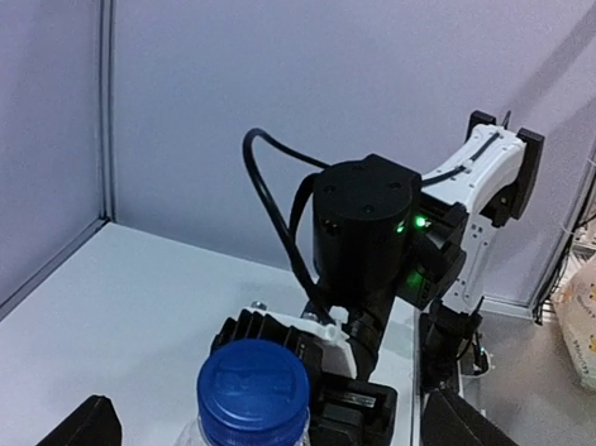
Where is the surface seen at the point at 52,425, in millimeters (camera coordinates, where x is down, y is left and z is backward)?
(296, 337, -499)

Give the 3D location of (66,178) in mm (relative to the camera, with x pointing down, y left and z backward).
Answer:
(-83, 458, -770)

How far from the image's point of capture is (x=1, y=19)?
1.566 ft

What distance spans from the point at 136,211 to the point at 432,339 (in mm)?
680

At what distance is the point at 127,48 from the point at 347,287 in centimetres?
71.2

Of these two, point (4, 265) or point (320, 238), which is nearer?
point (320, 238)

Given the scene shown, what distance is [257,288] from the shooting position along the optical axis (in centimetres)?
84.2

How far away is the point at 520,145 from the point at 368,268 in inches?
11.71

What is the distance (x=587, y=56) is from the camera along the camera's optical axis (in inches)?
25.55

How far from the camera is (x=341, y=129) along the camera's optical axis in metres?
0.785

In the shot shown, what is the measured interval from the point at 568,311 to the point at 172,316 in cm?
83.5

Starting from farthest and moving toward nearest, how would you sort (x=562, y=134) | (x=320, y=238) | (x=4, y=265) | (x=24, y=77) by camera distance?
1. (x=562, y=134)
2. (x=4, y=265)
3. (x=24, y=77)
4. (x=320, y=238)

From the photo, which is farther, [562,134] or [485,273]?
[562,134]

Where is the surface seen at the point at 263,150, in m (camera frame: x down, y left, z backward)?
(-0.139, 0.066, -0.827)

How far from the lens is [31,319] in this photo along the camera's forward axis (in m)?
0.648

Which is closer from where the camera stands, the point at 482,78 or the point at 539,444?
the point at 539,444

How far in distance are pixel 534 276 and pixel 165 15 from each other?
37.57 inches

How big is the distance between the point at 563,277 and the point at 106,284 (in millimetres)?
1015

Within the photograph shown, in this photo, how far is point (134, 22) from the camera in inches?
28.44

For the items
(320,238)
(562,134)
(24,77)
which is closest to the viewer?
(320,238)

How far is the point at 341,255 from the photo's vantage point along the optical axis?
25.4cm

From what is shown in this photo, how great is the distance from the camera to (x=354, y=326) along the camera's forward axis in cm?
26.4

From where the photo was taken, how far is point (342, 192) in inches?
9.99
